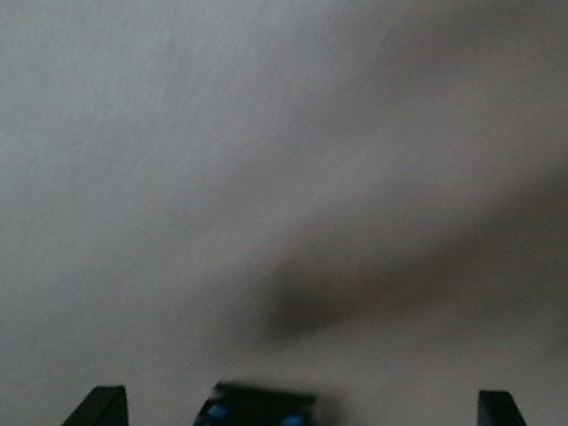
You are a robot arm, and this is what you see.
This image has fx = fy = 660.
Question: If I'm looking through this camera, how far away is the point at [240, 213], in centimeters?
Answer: 19.1

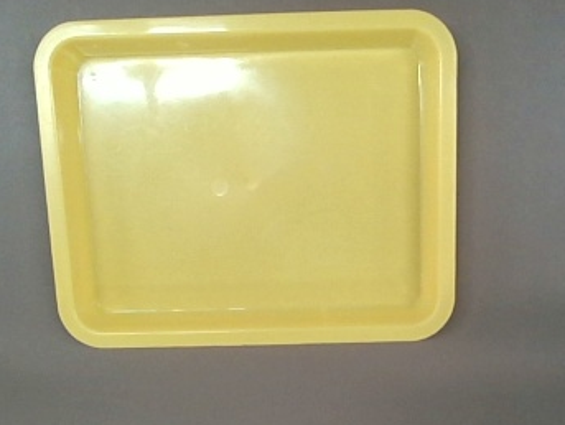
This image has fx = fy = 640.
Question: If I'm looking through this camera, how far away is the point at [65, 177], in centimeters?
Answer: 53.9

